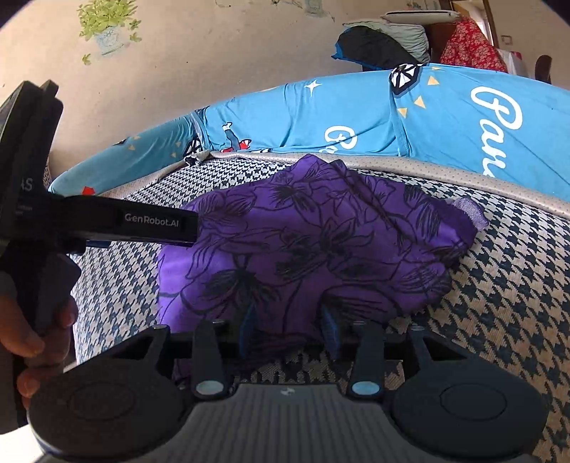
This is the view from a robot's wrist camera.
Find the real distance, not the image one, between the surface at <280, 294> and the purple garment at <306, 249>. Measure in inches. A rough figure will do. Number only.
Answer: 2
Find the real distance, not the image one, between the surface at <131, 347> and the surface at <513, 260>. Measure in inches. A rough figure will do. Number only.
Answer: 11
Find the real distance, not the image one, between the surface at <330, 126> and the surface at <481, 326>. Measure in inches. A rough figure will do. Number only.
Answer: 18
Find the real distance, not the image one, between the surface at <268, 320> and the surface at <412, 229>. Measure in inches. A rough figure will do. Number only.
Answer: 6
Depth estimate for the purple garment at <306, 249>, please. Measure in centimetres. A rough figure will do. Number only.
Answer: 21
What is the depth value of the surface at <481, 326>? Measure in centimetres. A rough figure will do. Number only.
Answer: 15
